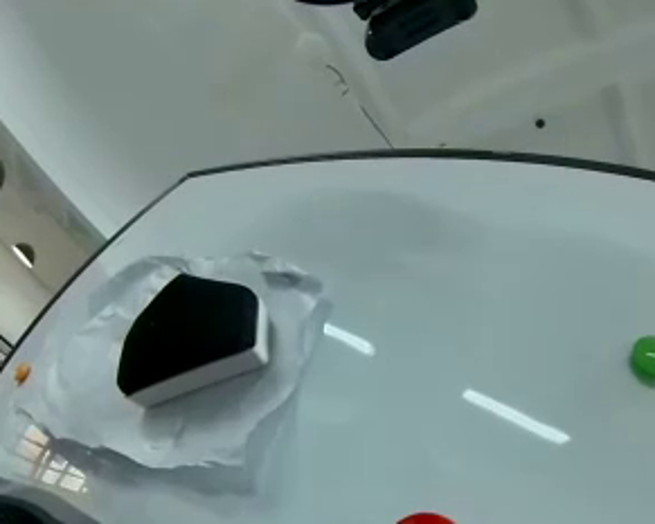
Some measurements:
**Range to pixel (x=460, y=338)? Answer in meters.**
About 0.190 m

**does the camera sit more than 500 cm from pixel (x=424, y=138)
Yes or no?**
No

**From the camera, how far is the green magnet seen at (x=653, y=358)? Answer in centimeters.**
About 12.4 cm

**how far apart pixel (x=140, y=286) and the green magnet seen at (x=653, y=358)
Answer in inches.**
About 17.4 in

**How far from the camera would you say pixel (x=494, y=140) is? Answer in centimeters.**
About 216.1 cm

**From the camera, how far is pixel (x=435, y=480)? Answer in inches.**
About 5.1 in

